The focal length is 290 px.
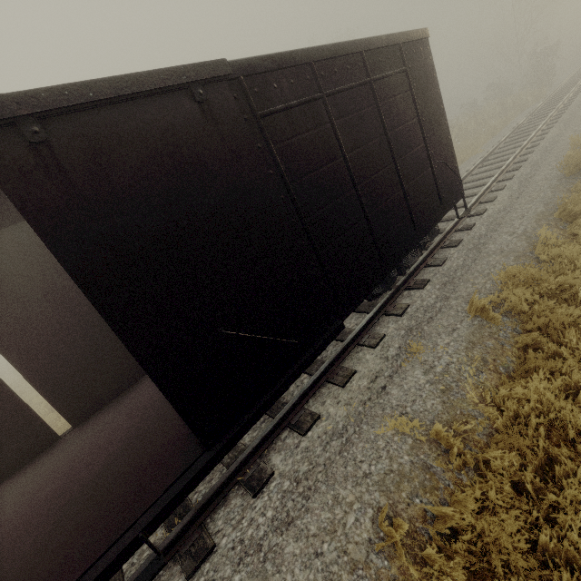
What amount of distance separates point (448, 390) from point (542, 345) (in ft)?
5.57

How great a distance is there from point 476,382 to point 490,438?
766mm

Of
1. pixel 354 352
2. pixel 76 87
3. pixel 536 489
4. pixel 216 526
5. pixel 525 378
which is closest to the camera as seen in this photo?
pixel 76 87

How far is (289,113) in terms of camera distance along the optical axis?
3.88 metres

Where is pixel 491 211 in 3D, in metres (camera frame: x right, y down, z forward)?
(5.99, -2.37, 8.66)

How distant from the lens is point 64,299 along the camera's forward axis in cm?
509

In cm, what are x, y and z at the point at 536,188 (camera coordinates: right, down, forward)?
(765, -318, 905)

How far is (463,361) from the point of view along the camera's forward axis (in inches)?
180

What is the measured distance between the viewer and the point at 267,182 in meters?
3.64

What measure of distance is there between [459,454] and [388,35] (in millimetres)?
6794

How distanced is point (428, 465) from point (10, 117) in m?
5.23

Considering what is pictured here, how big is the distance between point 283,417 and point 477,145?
22507 millimetres

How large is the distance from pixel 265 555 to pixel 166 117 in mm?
4885

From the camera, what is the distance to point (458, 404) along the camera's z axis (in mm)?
4062

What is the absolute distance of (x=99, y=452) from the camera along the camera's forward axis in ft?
13.5

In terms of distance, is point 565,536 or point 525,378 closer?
point 565,536

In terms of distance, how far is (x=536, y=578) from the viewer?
2453 millimetres

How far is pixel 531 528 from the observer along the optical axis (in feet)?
9.00

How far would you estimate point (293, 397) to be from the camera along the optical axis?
16.2ft

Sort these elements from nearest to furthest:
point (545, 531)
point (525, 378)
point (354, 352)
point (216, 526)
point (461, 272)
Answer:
point (545, 531) < point (216, 526) < point (525, 378) < point (354, 352) < point (461, 272)

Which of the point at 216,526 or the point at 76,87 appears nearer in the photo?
the point at 76,87

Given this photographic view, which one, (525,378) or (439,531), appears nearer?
(439,531)

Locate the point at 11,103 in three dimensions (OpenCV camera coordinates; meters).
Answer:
(-2.02, -1.36, 2.10)
